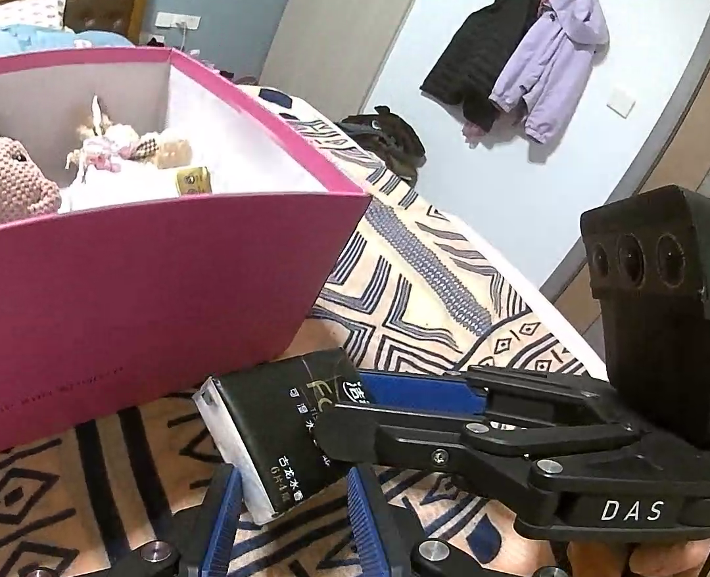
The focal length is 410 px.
Operator: Tell me if the pink box at (32, 336) is farther away than the point at (545, 416). (yes/no)
Robot: no
Operator: Is the point at (545, 410) nearer to the camera than the black tissue pack at (288, 429), or the other way round?
Robot: black tissue pack at (288, 429)
Operator: I'd like the distance from the camera to the point at (256, 380). I need it in inches. A rough figure will do. Just the number.
Robot: 5
